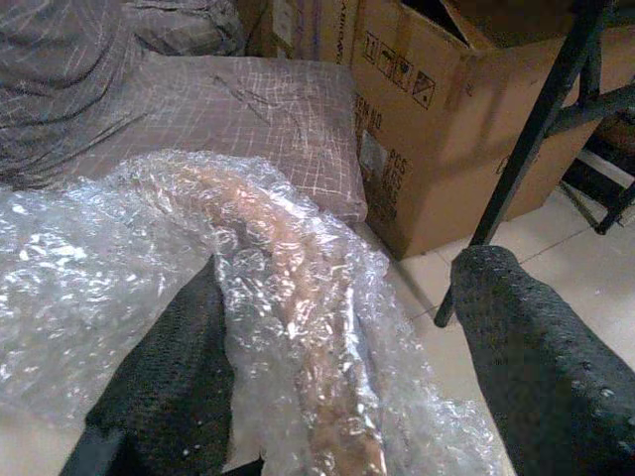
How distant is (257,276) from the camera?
3.43 inches

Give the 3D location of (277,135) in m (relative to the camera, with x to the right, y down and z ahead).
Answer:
(-0.065, -0.151, 0.598)

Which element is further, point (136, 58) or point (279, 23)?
point (279, 23)

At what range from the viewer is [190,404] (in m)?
0.06

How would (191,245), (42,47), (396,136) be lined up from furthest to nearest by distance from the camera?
(396,136) → (42,47) → (191,245)

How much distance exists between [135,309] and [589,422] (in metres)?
0.11

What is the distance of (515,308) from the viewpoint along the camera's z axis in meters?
0.07

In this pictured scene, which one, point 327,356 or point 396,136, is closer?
point 327,356

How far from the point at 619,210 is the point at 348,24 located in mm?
834

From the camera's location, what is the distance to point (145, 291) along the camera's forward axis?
0.371ft

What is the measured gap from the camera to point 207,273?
85 millimetres

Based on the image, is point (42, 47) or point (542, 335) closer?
point (542, 335)

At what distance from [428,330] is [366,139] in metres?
0.45

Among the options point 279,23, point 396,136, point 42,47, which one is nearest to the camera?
point 42,47

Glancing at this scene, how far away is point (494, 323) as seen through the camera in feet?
0.27

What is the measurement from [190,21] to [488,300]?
3.102ft

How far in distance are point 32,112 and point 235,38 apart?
1.619 ft

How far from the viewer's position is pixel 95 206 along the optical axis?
0.12 meters

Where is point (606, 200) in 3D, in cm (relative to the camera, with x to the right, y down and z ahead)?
(81.0, -10.4, 114.4)

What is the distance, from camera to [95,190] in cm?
13.0

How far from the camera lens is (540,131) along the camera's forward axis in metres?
0.54

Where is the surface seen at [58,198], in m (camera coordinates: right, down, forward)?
(-0.085, -0.012, 0.130)

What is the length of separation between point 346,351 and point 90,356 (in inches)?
2.98
